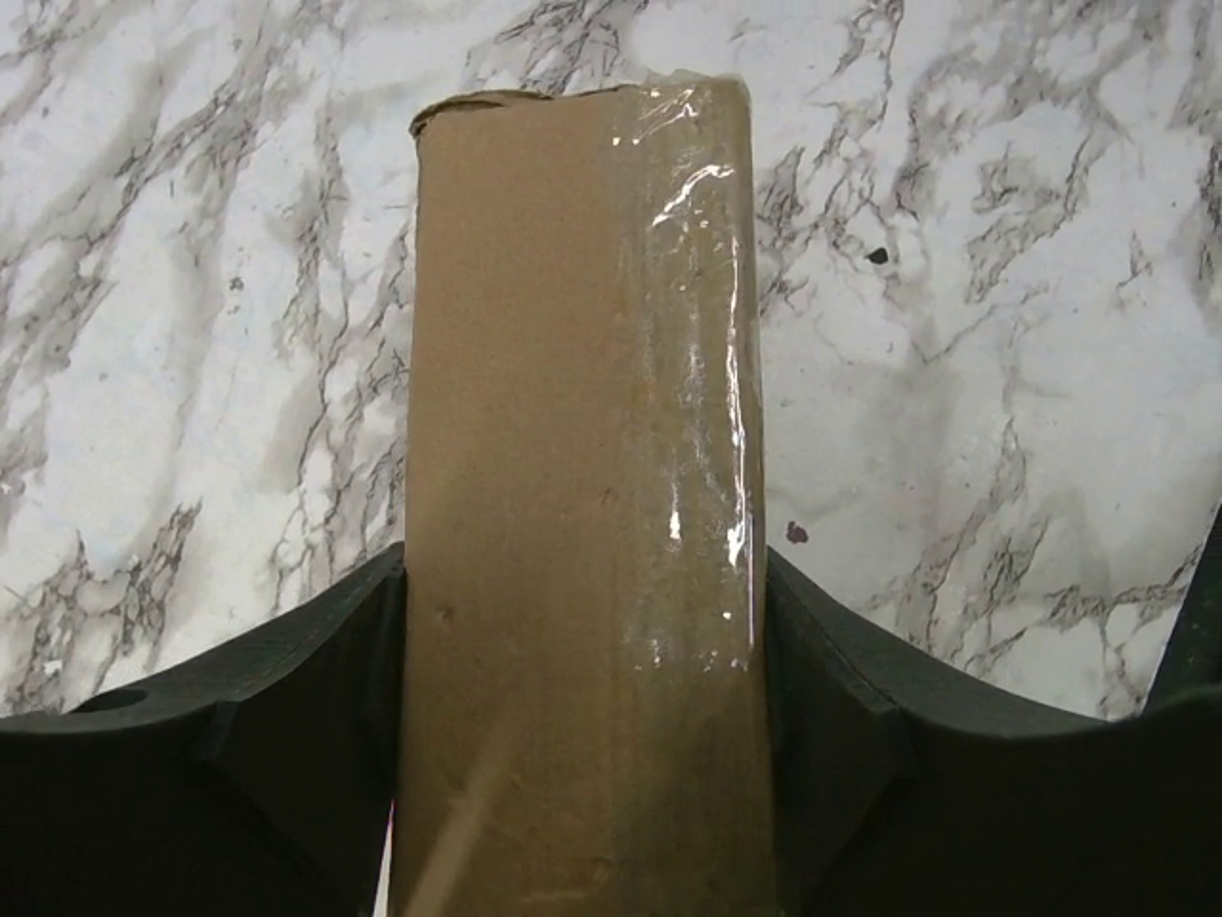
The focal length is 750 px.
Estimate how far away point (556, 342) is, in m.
0.128
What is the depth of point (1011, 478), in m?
0.294
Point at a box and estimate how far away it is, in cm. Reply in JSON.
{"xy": [583, 763], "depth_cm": 11.5}
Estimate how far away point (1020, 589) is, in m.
0.285
